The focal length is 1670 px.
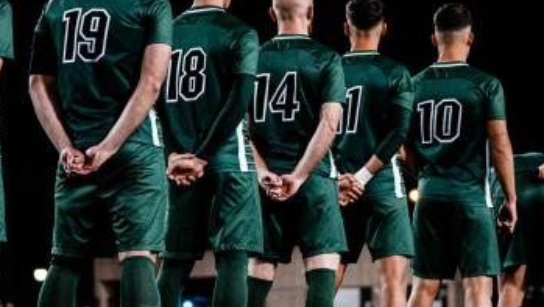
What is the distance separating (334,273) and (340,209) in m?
0.77

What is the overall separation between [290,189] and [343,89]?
0.70 metres

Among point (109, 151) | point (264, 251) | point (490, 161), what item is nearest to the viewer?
point (109, 151)

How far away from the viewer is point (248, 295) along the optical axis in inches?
389

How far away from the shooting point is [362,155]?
35.4 ft

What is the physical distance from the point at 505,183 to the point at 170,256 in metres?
3.00

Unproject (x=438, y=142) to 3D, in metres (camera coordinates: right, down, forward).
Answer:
(1.09, -0.07, 10.99)

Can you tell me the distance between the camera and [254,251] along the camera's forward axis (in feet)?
28.6

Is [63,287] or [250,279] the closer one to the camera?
[63,287]

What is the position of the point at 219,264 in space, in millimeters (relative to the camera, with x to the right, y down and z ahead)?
(-274, 571, 8641)

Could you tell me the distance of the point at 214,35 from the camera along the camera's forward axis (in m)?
8.85

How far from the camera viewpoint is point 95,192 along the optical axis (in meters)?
7.86

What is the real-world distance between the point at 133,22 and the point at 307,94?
2057 millimetres

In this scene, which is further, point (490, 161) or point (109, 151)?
point (490, 161)

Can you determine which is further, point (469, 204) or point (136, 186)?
point (469, 204)

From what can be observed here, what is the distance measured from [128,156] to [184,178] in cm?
88

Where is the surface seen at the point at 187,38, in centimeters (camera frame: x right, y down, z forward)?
(-45, -62, 895)

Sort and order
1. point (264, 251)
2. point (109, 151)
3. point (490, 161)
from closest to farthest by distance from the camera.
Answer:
point (109, 151) → point (264, 251) → point (490, 161)

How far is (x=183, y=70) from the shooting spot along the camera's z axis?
8.93m

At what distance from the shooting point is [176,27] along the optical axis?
900cm

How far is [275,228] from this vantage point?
383 inches

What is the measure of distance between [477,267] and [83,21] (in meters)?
3.84

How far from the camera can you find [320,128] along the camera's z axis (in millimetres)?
9447
